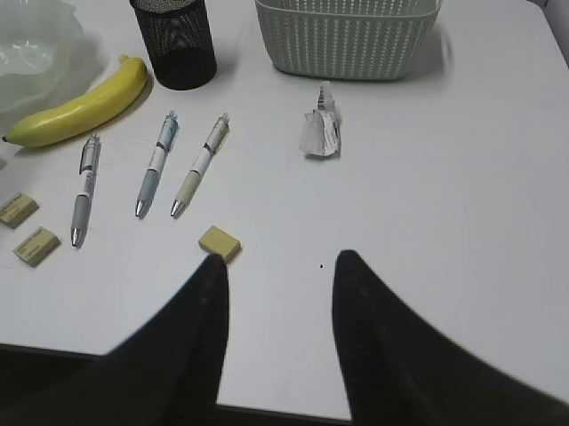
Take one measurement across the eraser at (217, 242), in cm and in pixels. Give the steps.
True span ≈ 3.5 cm
Edges: (203, 234), (237, 254)
Apparent span = √((237 - 203)² + (254 - 234)²) = 39 px
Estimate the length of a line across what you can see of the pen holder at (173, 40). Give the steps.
True span ≈ 7.5 cm
Edges: (146, 47), (211, 35)
Apparent span = √((211 - 146)² + (47 - 35)²) = 66 px
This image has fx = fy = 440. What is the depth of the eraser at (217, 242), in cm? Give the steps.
Depth = focal length × true span / apparent span = 440 × 3.5 / 39 = 39.5 cm
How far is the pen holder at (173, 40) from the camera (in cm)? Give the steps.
Depth = focal length × true span / apparent span = 440 × 7.5 / 66 = 50.0 cm
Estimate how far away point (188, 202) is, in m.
0.42
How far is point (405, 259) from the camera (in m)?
0.38
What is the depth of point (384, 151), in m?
0.46
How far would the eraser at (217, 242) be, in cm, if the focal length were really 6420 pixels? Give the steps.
Depth = focal length × true span / apparent span = 6420 × 3.5 / 39 = 576.2 cm
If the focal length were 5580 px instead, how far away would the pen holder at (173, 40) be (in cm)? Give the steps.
Depth = focal length × true span / apparent span = 5580 × 7.5 / 66 = 634.1 cm
